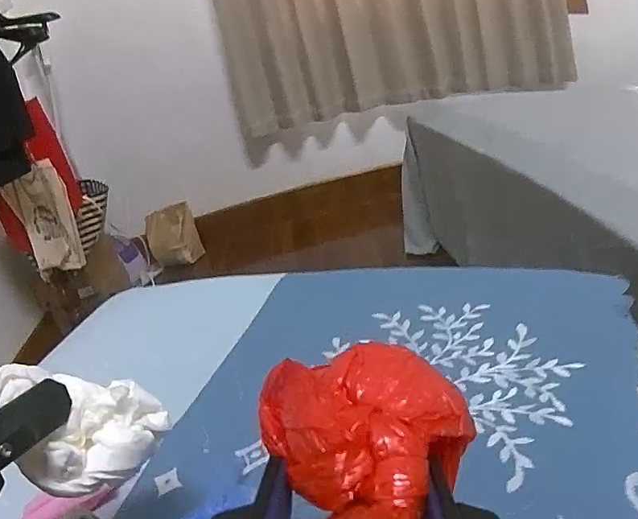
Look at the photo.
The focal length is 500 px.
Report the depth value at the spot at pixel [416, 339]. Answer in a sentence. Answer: I'd estimate 36.3 cm.
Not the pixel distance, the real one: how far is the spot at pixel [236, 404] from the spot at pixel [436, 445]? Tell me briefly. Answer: 25.9 cm
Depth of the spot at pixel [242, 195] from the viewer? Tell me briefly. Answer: Roughly 219.3 cm.
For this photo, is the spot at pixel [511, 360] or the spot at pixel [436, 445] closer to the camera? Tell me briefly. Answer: The spot at pixel [436, 445], I think.
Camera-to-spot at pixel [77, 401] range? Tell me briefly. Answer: Estimated at 17.1 cm.
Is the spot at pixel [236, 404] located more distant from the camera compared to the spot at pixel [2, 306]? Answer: Nope.
